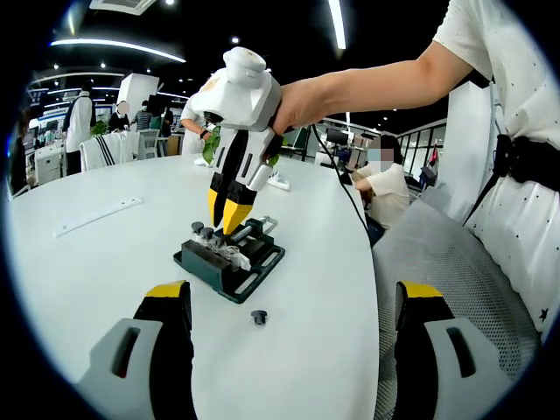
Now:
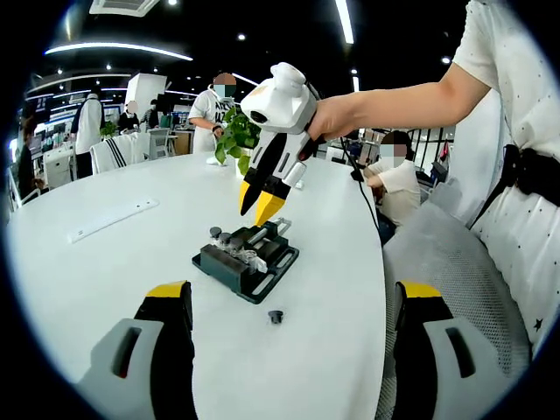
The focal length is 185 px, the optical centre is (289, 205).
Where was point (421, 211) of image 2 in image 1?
[410, 210]
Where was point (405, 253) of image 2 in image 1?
[395, 252]
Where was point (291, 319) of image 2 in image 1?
[278, 320]
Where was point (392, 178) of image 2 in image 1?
[380, 181]
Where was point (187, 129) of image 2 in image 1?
[177, 132]
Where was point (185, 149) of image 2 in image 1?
[174, 151]
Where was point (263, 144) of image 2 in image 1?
moved
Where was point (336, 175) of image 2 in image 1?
[323, 178]
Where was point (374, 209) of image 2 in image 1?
[361, 211]
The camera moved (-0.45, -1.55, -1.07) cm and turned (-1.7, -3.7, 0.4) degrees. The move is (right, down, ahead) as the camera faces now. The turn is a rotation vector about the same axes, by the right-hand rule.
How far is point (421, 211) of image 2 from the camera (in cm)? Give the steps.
In image 1: (410, 210)
Lens distortion: too large to triangulate
Depth by eye ≈ 33.9 cm
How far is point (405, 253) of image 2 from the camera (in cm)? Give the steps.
In image 1: (395, 252)
Lens distortion: too large to triangulate
Depth by eye ≈ 32.1 cm
